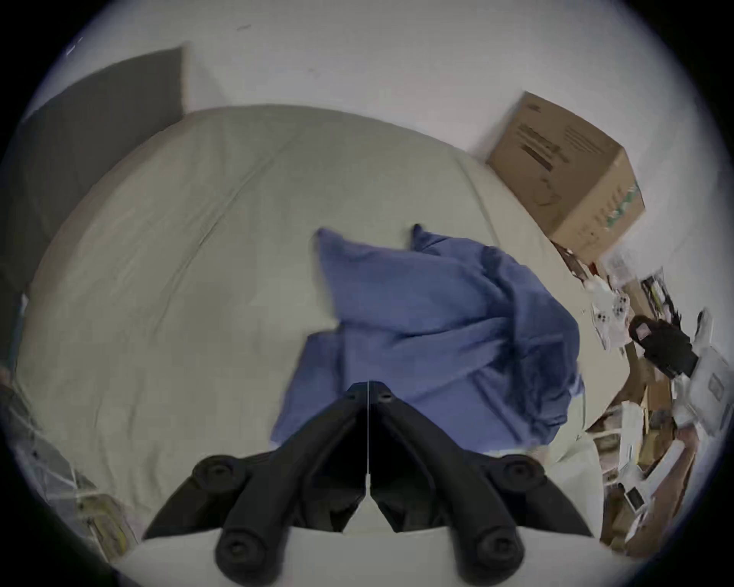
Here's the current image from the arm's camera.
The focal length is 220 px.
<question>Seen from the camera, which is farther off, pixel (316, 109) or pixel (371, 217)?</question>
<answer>Pixel (316, 109)</answer>
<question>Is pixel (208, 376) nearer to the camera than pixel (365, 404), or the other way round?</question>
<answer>Pixel (365, 404)</answer>
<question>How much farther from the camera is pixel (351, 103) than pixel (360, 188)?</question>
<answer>Roughly 34.8 cm</answer>
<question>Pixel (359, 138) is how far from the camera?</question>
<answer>Roughly 50.0 cm</answer>
